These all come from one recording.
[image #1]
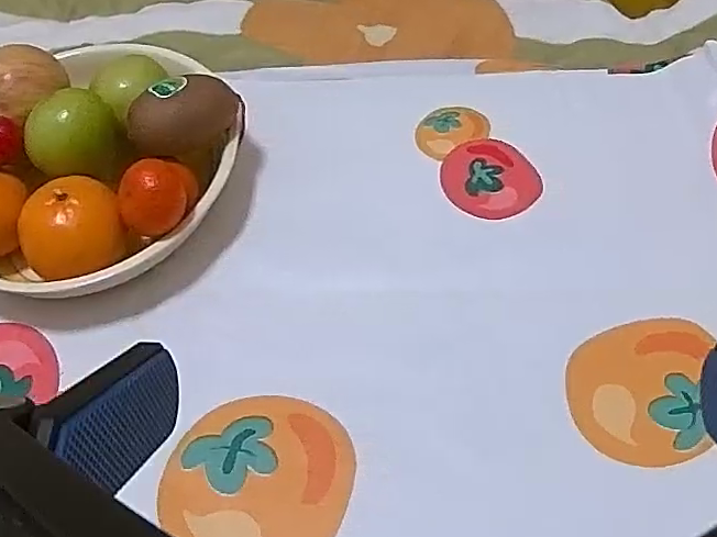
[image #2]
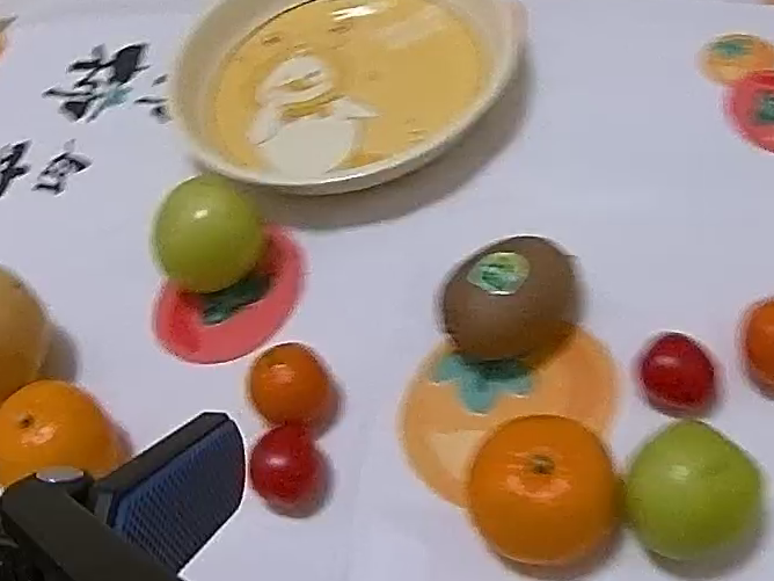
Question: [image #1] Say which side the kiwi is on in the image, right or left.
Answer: left

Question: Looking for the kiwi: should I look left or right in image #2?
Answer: right

